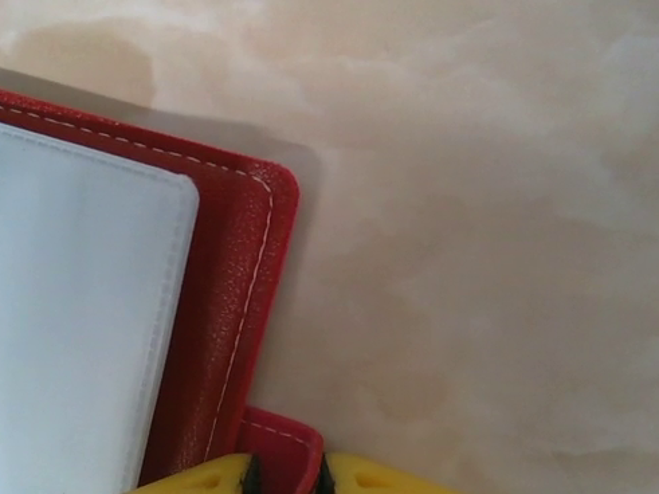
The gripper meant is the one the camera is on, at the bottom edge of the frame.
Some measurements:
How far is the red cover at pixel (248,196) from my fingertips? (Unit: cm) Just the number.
5
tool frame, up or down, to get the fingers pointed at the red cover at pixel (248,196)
up
